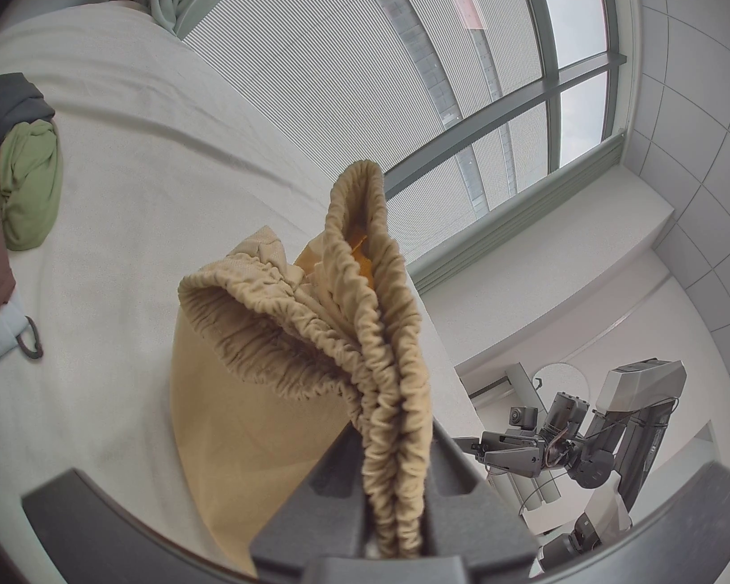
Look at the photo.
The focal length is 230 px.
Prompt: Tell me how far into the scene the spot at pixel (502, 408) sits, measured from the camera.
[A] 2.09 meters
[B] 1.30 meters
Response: A

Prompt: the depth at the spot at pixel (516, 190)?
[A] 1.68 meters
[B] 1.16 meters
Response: A

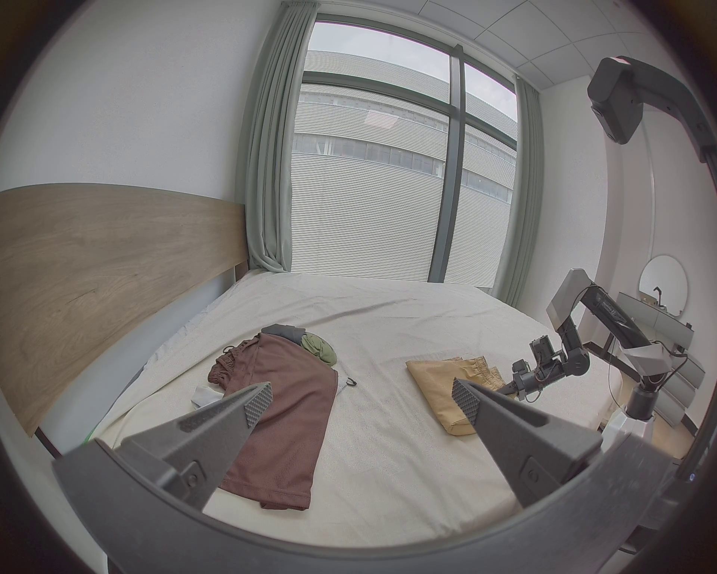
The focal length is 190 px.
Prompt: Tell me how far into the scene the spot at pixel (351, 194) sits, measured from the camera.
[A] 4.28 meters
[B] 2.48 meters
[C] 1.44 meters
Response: C

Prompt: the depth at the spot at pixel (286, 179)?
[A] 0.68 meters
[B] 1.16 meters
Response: B

